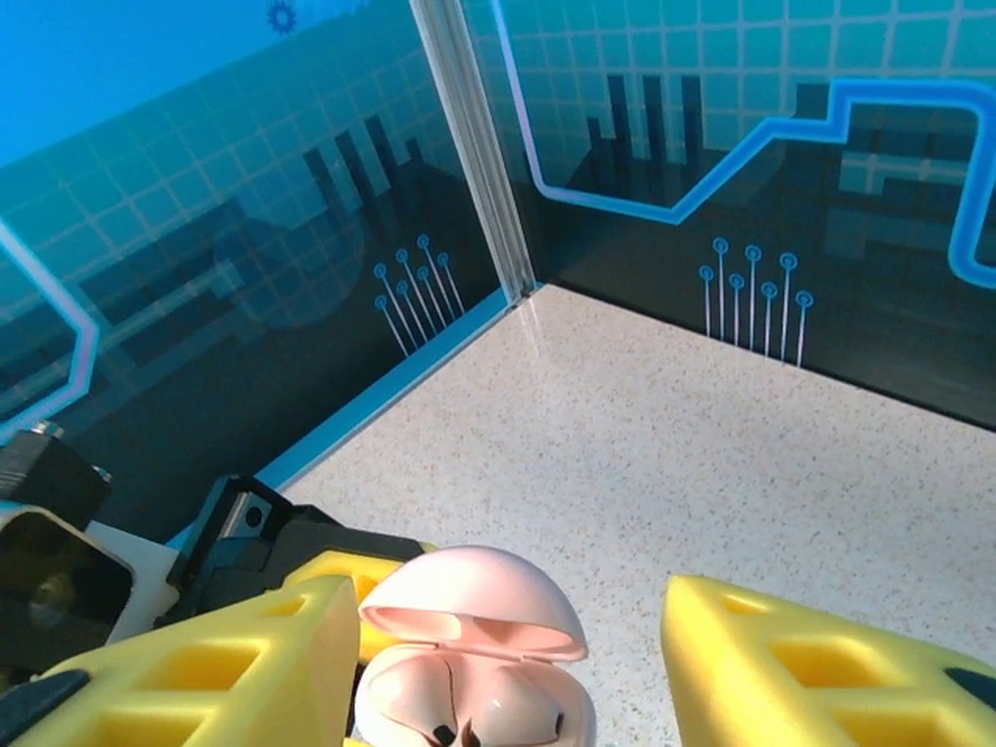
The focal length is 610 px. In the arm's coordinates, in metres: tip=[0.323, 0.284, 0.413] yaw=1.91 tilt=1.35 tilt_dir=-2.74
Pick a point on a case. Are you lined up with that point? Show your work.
Case: pixel (475, 710)
Going straight down, the gripper lands at: (565, 723)
Offset right in the picture ≈ -0.018 m
Offset up in the picture ≈ 0.002 m
Picture right, in the arm's axes = (cos(yaw), sin(yaw)) = (cos(1.91), sin(1.91)) = (-0.333, 0.943)
Picture up, in the arm's axes = (-sin(yaw), cos(yaw)) = (-0.943, -0.333)
Move = offset right × picture right + offset up × picture up = -0.018 × (-0.333, 0.943) + 0.002 × (-0.943, -0.333) = (0.004, -0.018) m
Target = tip + move = (0.323, 0.284) + (0.004, -0.018) = (0.327, 0.266) m
Distance to move = √(0.004² + (-0.018)²) = 0.018 m
Lined up (within 0.02 m)? 0.018 < 0.02, so yes
